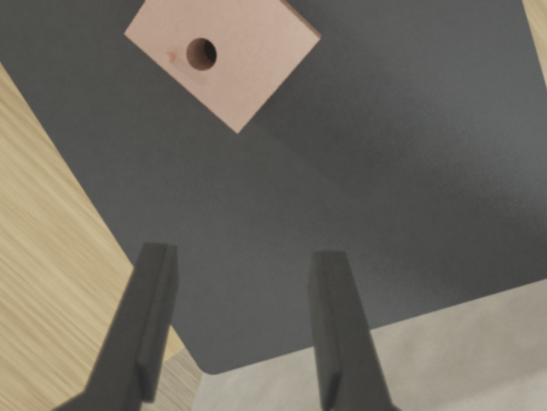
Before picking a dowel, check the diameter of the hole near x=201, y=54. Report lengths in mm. 22 millimetres.
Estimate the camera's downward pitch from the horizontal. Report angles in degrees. 66°.
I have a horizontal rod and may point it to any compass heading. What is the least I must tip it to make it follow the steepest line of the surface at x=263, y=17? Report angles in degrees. 0°.
